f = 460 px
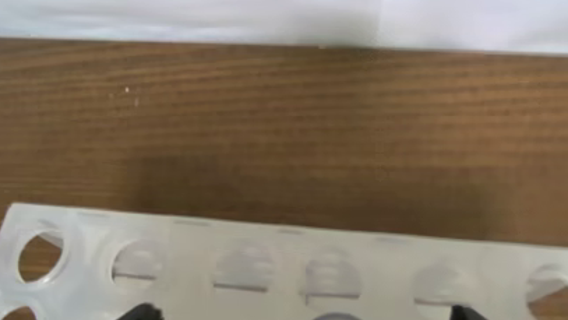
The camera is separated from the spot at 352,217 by 23.2 centimeters.
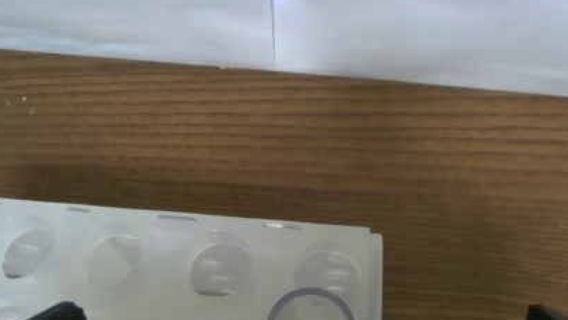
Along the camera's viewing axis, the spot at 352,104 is 27.3 centimeters out.
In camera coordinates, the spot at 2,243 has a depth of 13.7 centimeters.
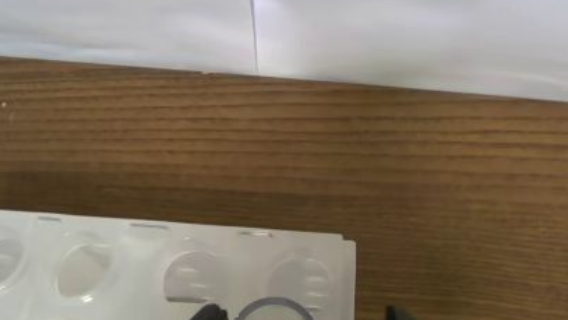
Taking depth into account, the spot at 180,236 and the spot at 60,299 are 3.7 centimeters apart.
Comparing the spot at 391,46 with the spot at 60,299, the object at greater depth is the spot at 391,46.
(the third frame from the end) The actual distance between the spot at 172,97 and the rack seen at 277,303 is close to 17.8 centimeters.
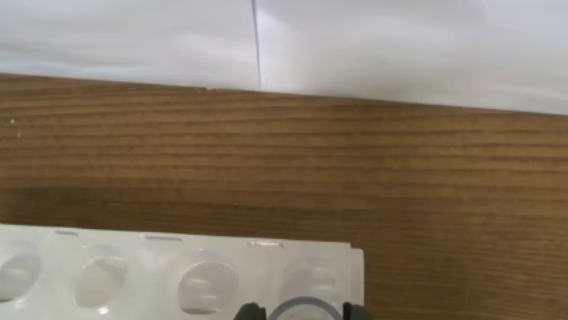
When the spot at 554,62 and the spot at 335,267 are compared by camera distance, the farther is the spot at 554,62.
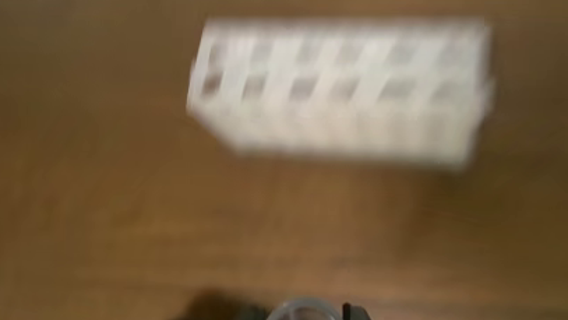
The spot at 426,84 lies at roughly 25.1 centimeters from the camera.
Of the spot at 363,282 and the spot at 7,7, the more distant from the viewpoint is the spot at 7,7.
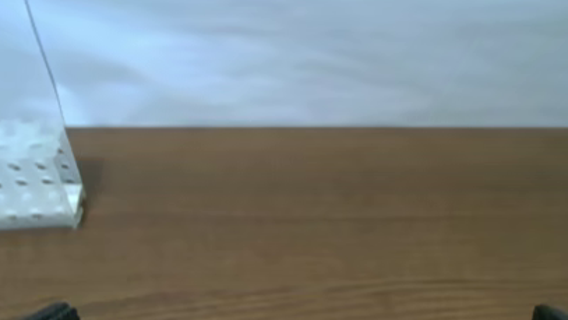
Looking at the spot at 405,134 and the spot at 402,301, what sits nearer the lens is the spot at 402,301.
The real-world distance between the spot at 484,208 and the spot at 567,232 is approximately 8.9 centimeters.
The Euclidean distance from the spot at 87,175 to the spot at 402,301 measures 36.9 centimeters.
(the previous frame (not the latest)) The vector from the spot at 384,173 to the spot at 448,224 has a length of 5.8 centimeters.
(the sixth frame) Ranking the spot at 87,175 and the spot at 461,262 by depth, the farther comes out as the spot at 87,175.
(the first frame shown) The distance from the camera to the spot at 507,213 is 22.7 centimeters.
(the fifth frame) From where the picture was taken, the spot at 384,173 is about 33.3 centimeters away.
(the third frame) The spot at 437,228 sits 23.1 centimeters from the camera.
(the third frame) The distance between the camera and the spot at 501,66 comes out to 25.4 centimeters.
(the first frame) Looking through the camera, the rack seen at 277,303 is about 13.1 centimeters away.
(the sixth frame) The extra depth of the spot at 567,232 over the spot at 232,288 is 7.3 centimeters.
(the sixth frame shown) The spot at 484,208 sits 50.7 centimeters from the camera.
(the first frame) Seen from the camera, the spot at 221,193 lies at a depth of 24.4 centimeters.
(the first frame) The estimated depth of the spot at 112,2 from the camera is 27.6 centimeters.
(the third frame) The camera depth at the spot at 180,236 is 13.4 centimeters.
